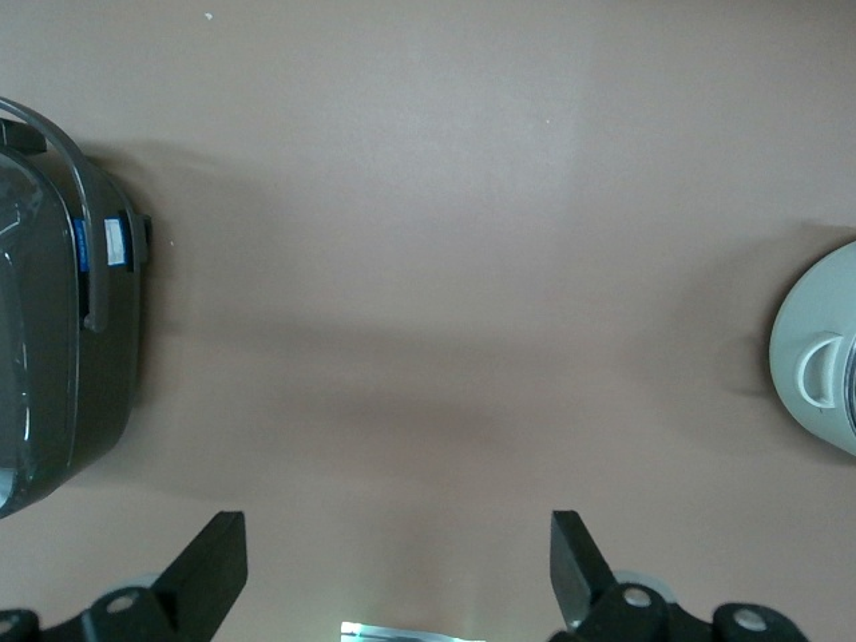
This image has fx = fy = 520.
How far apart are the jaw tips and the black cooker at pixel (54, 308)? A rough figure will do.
From the fingertips, the distance to the black cooker at pixel (54, 308) comes to 0.43 m.
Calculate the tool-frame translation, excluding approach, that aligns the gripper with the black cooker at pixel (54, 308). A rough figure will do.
The alignment correction needed for the black cooker at pixel (54, 308) in the tool frame is 0.32 m left and 0.05 m up.
